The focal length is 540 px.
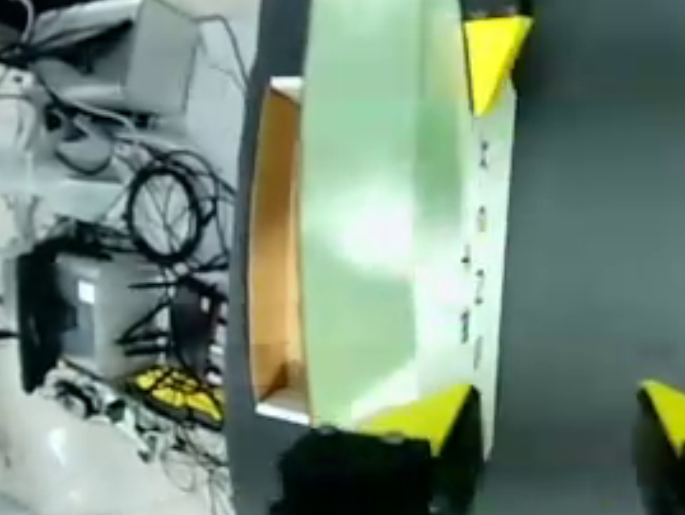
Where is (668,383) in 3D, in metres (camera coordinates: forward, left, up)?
(0.271, -0.187, -0.083)

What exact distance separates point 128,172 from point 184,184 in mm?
175

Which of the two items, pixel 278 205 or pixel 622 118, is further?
pixel 278 205

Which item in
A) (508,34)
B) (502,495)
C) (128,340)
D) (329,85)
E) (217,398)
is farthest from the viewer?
(217,398)

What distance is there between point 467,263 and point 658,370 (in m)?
0.17

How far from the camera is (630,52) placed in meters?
0.26

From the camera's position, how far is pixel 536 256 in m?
0.29

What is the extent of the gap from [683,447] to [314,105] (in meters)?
0.10

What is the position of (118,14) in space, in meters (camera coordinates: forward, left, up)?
(0.976, 0.514, 0.457)

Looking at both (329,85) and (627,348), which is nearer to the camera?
(329,85)

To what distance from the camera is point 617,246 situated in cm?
27.7

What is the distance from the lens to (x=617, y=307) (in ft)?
0.92

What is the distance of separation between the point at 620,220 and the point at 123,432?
1.62 metres

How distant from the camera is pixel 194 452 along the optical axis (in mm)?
1377

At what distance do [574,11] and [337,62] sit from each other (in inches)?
9.18

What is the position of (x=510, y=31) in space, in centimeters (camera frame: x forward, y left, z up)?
(16.8, -5.6, 7.9)

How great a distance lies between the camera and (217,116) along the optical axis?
3.727 feet

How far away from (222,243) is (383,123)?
104.6 cm

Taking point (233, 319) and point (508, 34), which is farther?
point (233, 319)

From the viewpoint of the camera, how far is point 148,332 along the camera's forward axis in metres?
1.18

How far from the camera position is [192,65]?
1.16m

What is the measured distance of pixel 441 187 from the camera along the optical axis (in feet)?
0.54

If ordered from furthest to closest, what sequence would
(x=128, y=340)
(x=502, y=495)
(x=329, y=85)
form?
(x=128, y=340) > (x=502, y=495) > (x=329, y=85)
